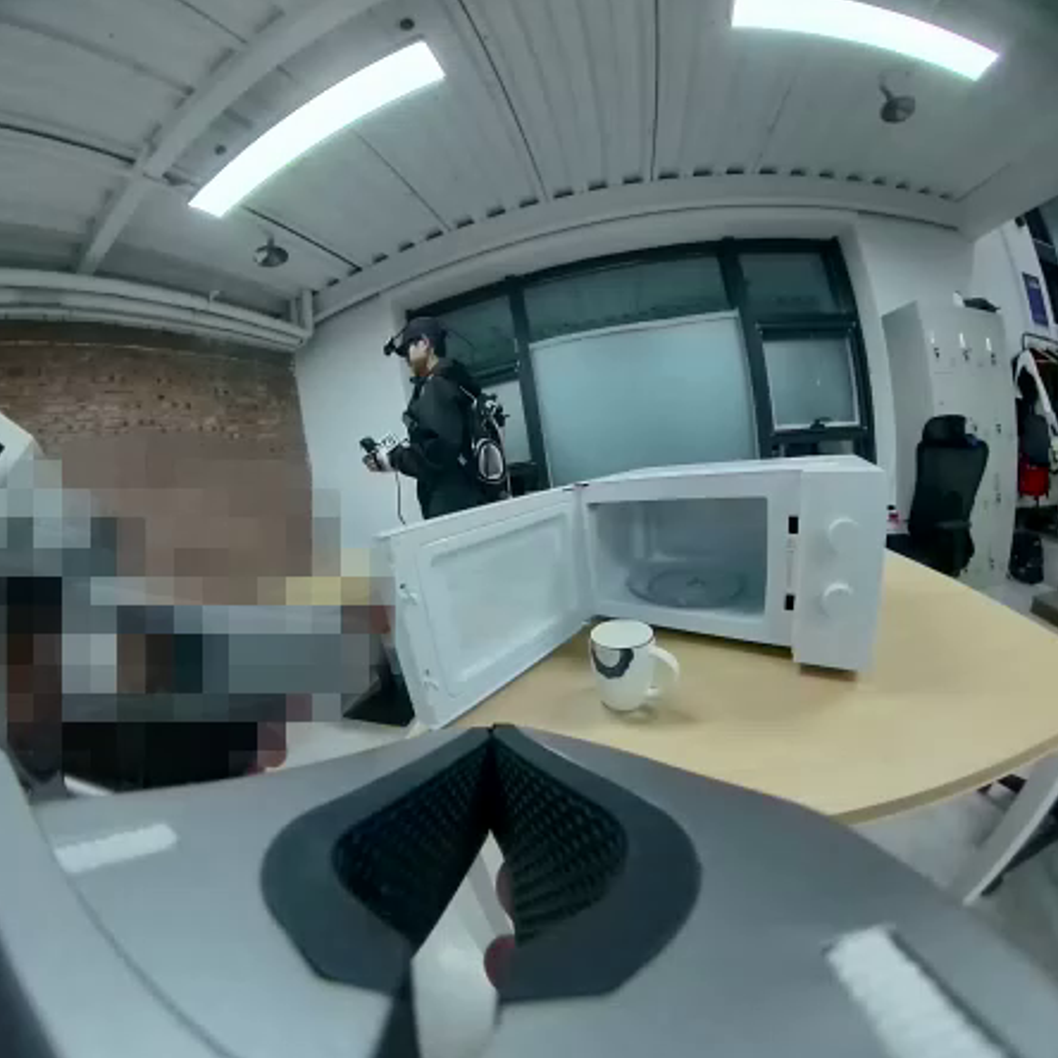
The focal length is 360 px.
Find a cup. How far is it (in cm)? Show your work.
Position in the image: (625, 654)
Edge pixels: (593, 678), (657, 646)
Span in pixels = √((657 - 593)² + (678 - 646)²) = 72 px
Real span ≈ 8.2 cm
Depth = focal length · real span / span in pixels = 360 · 8.2 / 72 = 41.0 cm
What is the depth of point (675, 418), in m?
2.274
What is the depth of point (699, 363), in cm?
211.6
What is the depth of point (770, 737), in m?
0.305
